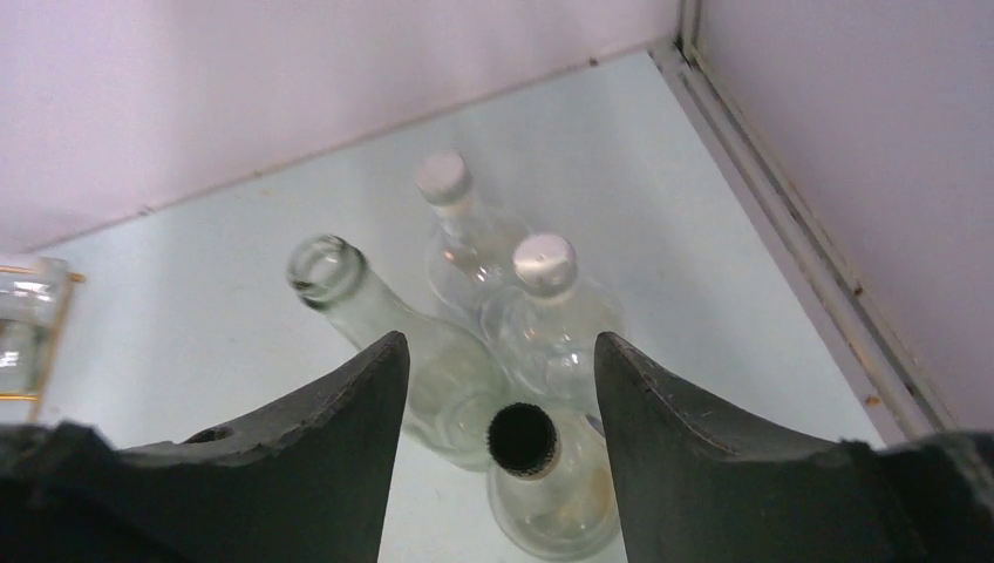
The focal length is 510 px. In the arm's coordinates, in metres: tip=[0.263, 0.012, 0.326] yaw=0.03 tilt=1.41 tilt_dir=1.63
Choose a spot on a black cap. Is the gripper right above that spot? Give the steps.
Black cap: at (523, 439)
Where the gripper would land: (538, 408)
Offset right in the picture ≈ -0.006 m
Offset up in the picture ≈ -0.012 m
Picture right, in the arm's axes = (cos(yaw), sin(yaw)) = (cos(0.03), sin(0.03)) = (1.000, 0.030)
Picture up, in the arm's axes = (-sin(yaw), cos(yaw)) = (-0.030, 1.000)
Move = offset right × picture right + offset up × picture up = -0.006 × (1.000, 0.030) + (-0.012) × (-0.030, 1.000) = (-0.006, -0.012) m
Goal = tip + move = (0.263, 0.012) + (-0.006, -0.012) = (0.257, 0.000) m
Distance to move = √((-0.006)² + (-0.012)²) = 0.013 m
Lined up (within 0.02 m)? 0.013 < 0.02, so yes
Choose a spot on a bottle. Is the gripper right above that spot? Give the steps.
Bottle: at (550, 486)
Where the gripper would land: (538, 408)
Offset right in the picture ≈ -0.001 m
Offset up in the picture ≈ -0.026 m
Picture right, in the arm's axes = (cos(yaw), sin(yaw)) = (cos(0.03), sin(0.03)) = (1.000, 0.030)
Picture up, in the arm's axes = (-sin(yaw), cos(yaw)) = (-0.030, 1.000)
Move = offset right × picture right + offset up × picture up = -0.001 × (1.000, 0.030) + (-0.026) × (-0.030, 1.000) = (0.000, -0.026) m
Goal = tip + move = (0.263, 0.012) + (0.000, -0.026) = (0.263, -0.014) m
Distance to move = √(0.000² + (-0.026)²) = 0.026 m
Lined up (within 0.02 m)? 0.026 ≥ 0.02, so no
